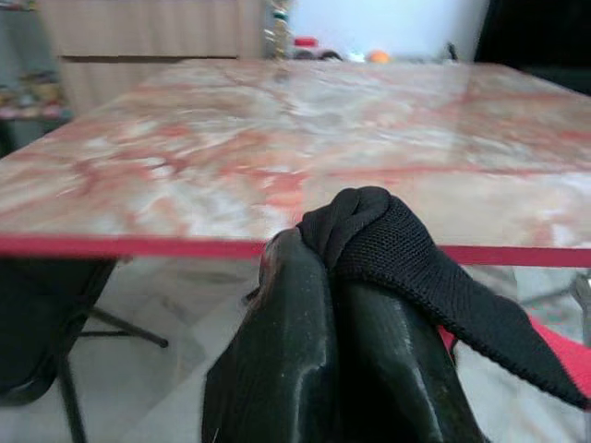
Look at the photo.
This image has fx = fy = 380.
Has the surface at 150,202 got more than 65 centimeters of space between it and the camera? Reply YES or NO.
NO

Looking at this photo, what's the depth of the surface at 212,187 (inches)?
13.2 inches

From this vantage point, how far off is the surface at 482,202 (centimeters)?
32.1 centimeters

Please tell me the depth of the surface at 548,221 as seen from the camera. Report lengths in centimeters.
29.7 centimeters

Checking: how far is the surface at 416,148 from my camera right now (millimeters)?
428 millimeters

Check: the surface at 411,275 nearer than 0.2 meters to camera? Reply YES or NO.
YES

